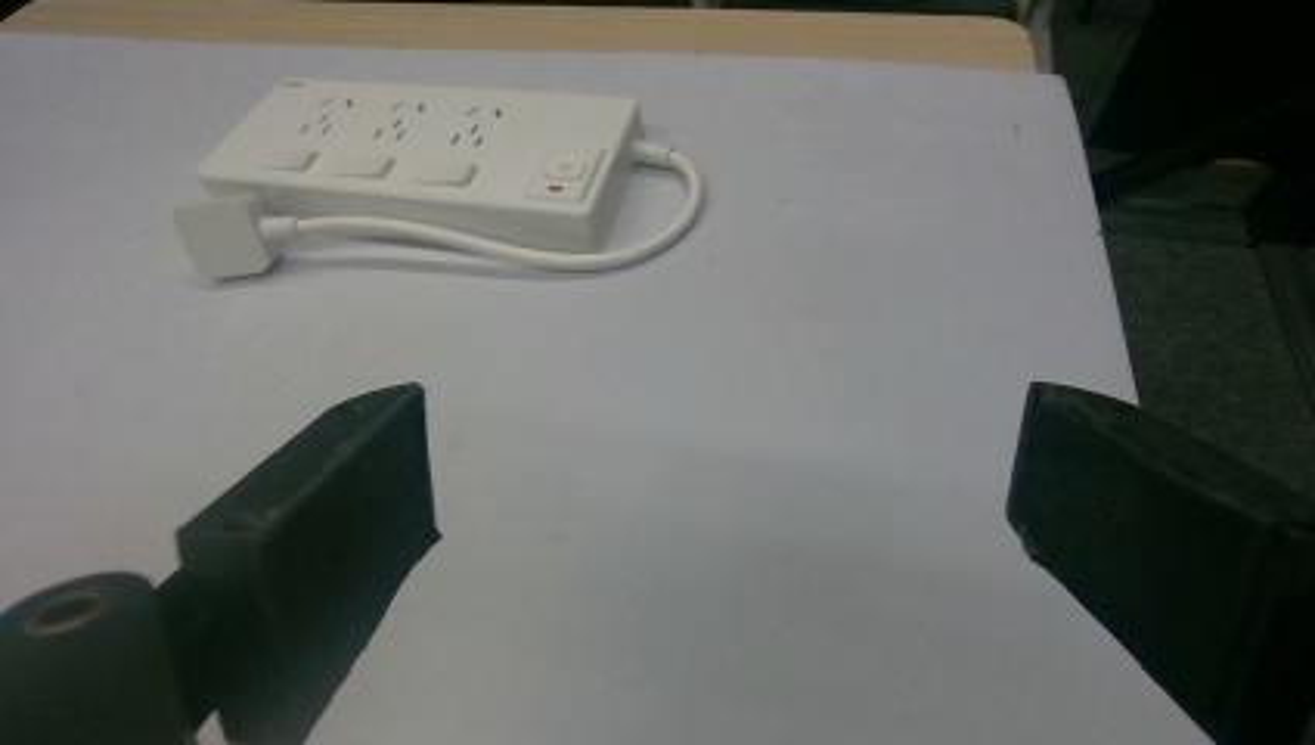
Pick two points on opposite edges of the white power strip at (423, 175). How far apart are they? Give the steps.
Physical size ~ 24.6 cm
Endpoints: (202, 181), (691, 169)
Size in pixels = sqrt((691 - 202)**2 + (181 - 169)**2) = 489 px
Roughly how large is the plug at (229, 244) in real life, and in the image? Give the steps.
Physical size ~ 3.4 cm
Endpoints: (214, 200), (239, 274)
Size in pixels = sqrt((239 - 214)**2 + (274 - 200)**2) = 78 px
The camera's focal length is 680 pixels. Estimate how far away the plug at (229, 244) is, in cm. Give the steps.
Depth = focal length * physical size / size in pixels = 680 * 3.4 / 78 = 29.6 cm
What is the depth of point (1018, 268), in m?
0.28
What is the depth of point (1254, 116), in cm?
101.7
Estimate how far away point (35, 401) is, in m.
0.29
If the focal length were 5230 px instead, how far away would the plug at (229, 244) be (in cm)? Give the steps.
Depth = focal length * physical size / size in pixels = 5230 * 3.4 / 78 = 228.0 cm
